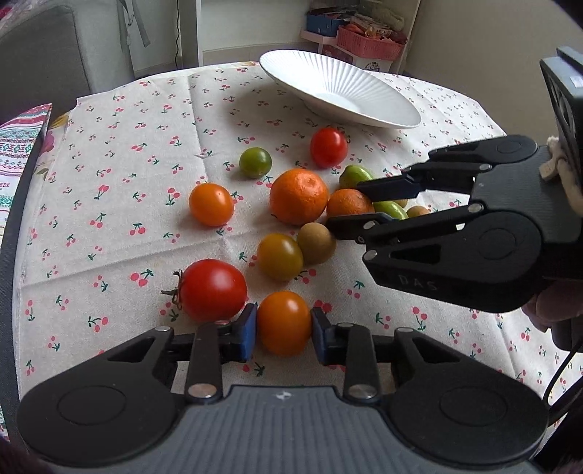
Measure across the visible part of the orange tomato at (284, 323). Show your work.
True span ≈ 3.6 cm
Opposite edges: (284, 290), (284, 357)
Span in pixels = 357 - 290 = 67 px
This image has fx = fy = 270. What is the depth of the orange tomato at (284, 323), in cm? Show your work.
Distance = focal length * true span / span in pixels = 270 * 3.6 / 67 = 14.5 cm
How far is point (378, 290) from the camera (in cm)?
18.5
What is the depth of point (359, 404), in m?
0.056
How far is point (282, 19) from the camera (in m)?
0.988
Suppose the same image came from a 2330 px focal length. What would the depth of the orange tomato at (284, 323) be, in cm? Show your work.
Distance = focal length * true span / span in pixels = 2330 * 3.6 / 67 = 125.2 cm
